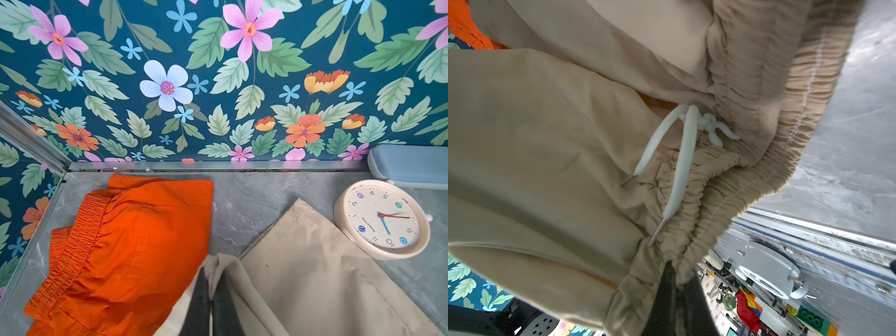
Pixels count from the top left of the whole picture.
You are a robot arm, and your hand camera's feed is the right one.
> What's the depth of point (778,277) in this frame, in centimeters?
around 27.8 cm
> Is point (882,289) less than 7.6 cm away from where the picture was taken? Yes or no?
no
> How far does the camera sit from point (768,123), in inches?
around 4.1 in
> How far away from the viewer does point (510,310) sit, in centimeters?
around 40.1 cm
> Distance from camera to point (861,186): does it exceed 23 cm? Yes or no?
no
